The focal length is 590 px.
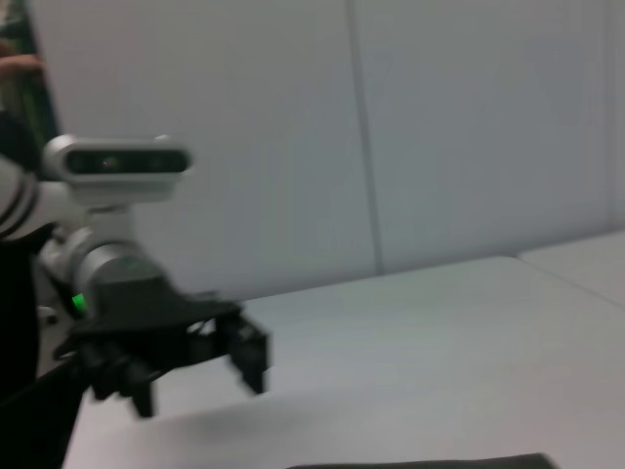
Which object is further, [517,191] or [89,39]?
[517,191]

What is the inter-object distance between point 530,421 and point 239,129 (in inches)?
20.24

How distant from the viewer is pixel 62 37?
2.379 feet

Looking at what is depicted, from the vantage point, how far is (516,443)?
0.444m

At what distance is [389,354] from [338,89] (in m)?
0.380

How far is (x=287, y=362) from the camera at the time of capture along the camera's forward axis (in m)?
0.620

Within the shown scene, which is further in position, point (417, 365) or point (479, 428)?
point (417, 365)

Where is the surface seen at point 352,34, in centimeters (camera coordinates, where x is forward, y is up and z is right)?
(79.3, 26.9, 4.4)

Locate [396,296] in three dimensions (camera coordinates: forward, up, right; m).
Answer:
(0.764, -0.078, 0.101)

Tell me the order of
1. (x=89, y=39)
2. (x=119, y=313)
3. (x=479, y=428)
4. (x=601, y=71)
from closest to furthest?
1. (x=119, y=313)
2. (x=479, y=428)
3. (x=89, y=39)
4. (x=601, y=71)

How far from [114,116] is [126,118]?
0.047 ft

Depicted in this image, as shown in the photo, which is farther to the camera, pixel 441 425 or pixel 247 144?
pixel 247 144

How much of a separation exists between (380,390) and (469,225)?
422 millimetres

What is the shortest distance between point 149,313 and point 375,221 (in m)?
0.509

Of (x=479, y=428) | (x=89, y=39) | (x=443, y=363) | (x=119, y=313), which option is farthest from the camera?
(x=89, y=39)

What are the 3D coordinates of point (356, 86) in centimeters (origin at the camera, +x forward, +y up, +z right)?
(81.2, 20.5, 5.2)

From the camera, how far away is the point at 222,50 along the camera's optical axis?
76.5cm

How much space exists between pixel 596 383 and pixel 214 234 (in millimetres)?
511

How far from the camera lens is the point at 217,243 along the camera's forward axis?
2.714 ft

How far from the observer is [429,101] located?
83.7 cm

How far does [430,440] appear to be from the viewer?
461 millimetres

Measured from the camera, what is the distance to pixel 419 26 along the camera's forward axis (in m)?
0.808

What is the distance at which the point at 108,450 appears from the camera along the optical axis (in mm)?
502
